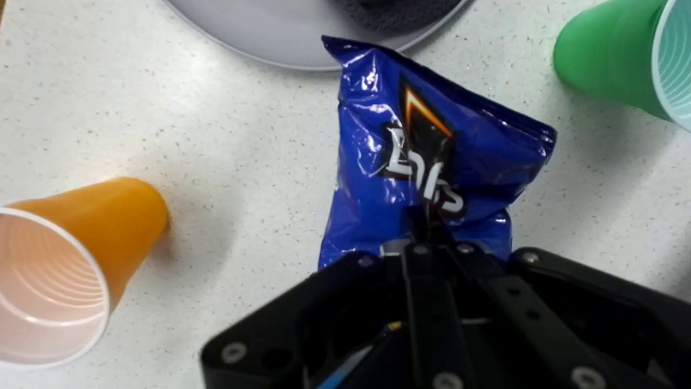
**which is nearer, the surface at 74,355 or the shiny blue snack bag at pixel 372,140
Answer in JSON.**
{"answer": "shiny blue snack bag at pixel 372,140"}

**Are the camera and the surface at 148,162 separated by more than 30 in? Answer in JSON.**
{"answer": false}

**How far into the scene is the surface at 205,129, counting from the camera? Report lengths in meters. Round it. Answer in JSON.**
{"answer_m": 0.29}

